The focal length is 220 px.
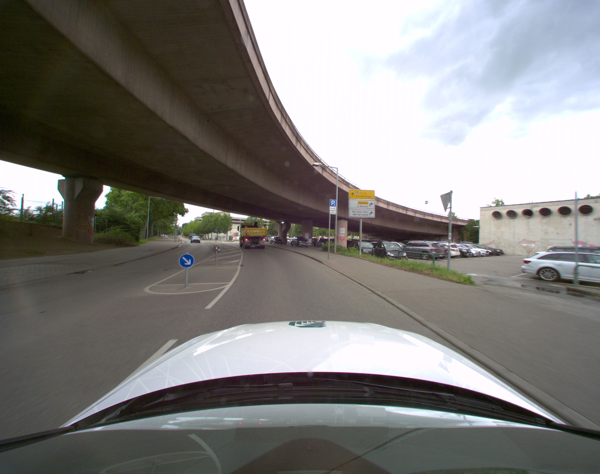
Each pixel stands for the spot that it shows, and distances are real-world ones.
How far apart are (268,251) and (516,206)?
32.7 m

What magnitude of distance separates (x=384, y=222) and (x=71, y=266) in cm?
4127

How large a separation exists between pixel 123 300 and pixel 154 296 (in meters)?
0.66

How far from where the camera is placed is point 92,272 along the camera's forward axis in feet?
32.4

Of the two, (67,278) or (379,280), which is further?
(67,278)

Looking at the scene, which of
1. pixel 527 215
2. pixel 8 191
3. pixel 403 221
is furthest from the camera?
pixel 403 221

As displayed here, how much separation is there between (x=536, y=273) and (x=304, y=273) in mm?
11306

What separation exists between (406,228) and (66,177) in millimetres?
50565

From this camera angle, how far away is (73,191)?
66.0ft

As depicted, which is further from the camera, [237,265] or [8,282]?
[237,265]

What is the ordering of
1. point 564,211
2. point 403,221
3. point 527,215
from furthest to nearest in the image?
point 403,221 → point 564,211 → point 527,215

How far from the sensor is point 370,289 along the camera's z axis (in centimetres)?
616

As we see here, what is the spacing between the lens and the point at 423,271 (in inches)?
344

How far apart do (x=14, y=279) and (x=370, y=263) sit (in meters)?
14.3

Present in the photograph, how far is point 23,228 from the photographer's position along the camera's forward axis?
62.6 feet

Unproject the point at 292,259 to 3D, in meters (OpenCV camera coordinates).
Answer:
(-0.75, 1.54, 15.02)

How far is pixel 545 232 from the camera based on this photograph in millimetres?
27236

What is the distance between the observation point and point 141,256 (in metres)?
16.3

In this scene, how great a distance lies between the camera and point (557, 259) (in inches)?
404

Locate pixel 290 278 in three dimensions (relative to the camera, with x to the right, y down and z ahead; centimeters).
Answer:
(-50, 152, 806)

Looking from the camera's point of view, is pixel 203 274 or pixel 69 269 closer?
pixel 203 274

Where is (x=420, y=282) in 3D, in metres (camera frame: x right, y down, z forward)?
(3.50, 1.38, 6.72)

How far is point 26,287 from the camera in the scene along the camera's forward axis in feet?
23.0
